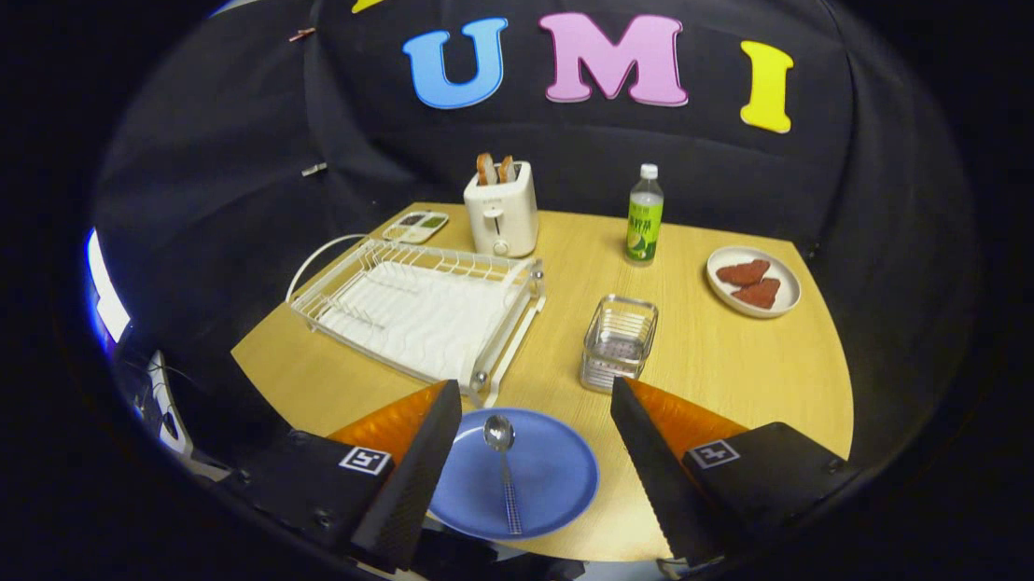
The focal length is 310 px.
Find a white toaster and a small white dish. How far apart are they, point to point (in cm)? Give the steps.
White toaster: at (503, 207), depth ≈ 53.5 cm
Small white dish: at (727, 256), depth ≈ 52.7 cm
Offset across the image ≈ 45.0 cm
Depth offset = 53.5 − 52.7 = 0.8 cm
Distance = √(offset across the image² + depth offset²) = √(45.0² + 0.8²) = 45.0 cm
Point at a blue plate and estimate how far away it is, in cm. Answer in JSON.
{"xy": [552, 462], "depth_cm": 25.8}
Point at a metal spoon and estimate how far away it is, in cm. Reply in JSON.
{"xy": [503, 445], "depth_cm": 27.1}
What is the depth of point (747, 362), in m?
0.334
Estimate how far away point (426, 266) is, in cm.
59.3
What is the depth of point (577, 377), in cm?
36.3
